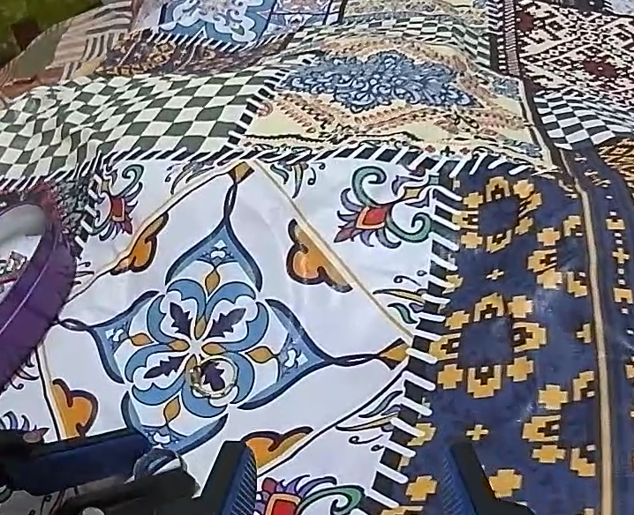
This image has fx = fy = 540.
Q: Depth estimate for point (548, 347), please. In inches, please.
A: 6.5
Q: What's the distance from my viewpoint to point (421, 443)? In inches, please.
A: 6.2
Q: What is the distance between the camera and point (320, 362)? In inches, please.
A: 8.4
Q: Report the point-to-point distance between point (548, 347) and point (469, 18). In inches, please.
A: 19.3
